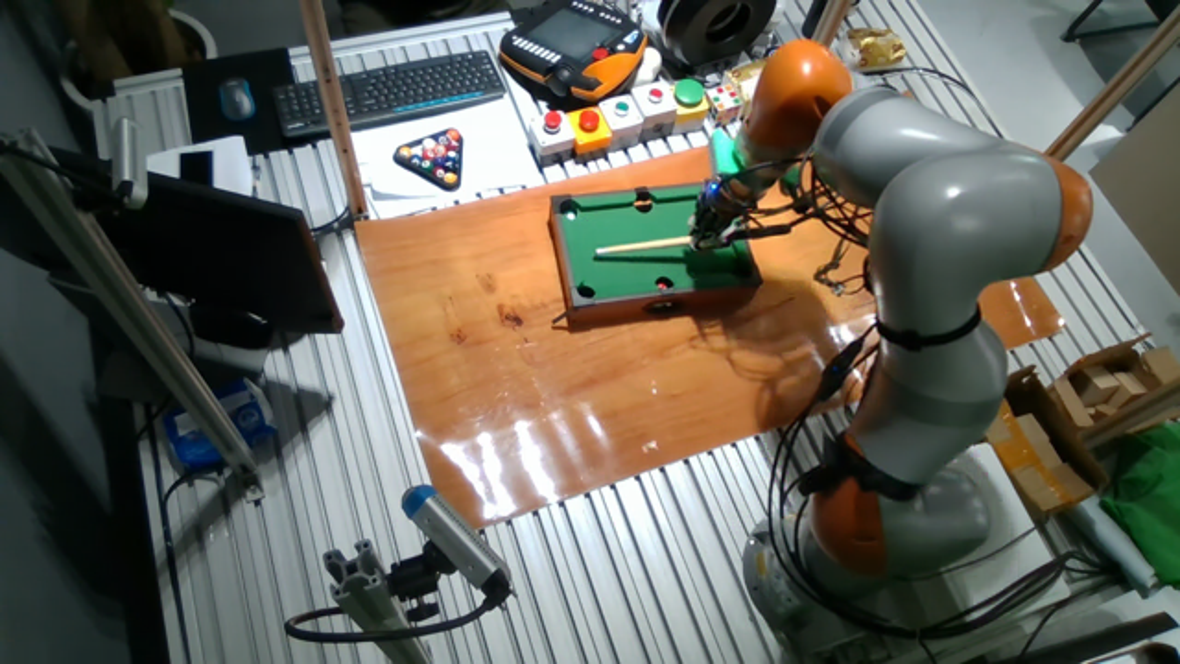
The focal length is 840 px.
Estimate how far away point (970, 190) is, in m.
0.777
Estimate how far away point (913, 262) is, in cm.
79.9
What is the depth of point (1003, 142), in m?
0.874
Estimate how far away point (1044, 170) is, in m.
0.797
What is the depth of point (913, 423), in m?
0.900
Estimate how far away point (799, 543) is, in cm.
102.2
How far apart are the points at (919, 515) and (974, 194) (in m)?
0.376
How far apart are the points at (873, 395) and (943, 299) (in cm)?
17.1
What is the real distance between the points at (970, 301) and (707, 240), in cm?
62.2
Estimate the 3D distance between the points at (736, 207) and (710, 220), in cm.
6.7
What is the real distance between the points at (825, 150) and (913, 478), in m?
0.393
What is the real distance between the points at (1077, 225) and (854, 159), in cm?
24.2
